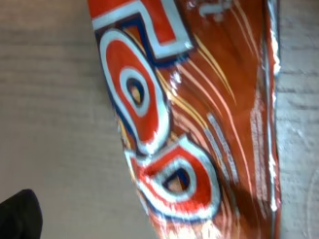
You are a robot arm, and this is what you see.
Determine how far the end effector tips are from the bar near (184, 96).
Approximately 4.0 cm.
